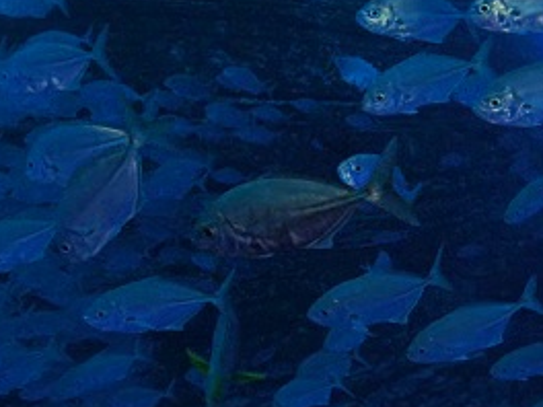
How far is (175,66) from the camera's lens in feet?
23.6

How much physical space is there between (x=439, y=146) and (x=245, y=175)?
244cm

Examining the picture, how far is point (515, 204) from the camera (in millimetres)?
5459

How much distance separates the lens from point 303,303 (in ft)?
23.8

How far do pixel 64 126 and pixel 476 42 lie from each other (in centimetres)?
743

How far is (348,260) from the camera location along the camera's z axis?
7419mm

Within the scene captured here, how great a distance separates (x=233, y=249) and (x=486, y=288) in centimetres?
599

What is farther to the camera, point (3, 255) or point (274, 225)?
point (3, 255)

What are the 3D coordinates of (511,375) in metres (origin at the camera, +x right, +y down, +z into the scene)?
(1.67, 1.21, 5.07)

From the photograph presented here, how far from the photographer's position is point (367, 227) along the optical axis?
751 cm

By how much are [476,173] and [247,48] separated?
3.10 metres

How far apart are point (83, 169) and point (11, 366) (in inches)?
117

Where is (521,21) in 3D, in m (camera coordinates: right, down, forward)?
(1.52, -1.12, 4.50)

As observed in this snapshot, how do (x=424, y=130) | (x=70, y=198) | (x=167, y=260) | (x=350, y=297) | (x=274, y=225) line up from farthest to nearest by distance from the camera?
1. (x=424, y=130)
2. (x=167, y=260)
3. (x=350, y=297)
4. (x=70, y=198)
5. (x=274, y=225)

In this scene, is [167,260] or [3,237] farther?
[167,260]

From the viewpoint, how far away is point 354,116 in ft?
24.3

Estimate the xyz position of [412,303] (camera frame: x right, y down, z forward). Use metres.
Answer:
(0.80, 0.57, 4.24)

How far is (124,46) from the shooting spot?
23.7ft

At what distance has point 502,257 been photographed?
8.33m

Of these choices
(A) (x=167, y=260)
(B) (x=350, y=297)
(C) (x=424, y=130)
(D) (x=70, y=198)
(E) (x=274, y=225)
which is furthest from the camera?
(C) (x=424, y=130)

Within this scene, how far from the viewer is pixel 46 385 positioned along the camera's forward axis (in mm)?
6026

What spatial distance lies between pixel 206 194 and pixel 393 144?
165 inches

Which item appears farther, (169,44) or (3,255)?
(169,44)
